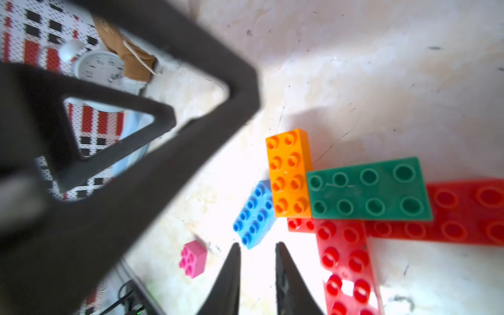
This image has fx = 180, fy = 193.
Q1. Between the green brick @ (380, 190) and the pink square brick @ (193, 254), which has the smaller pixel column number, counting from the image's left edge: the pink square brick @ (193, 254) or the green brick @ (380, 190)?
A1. The pink square brick.

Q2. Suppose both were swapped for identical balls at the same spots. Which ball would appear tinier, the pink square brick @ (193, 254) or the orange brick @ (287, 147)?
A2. The pink square brick.

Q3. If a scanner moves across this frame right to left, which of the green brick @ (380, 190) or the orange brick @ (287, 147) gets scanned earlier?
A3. The green brick.

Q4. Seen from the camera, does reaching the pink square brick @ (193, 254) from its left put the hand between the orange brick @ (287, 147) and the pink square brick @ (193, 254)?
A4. No.

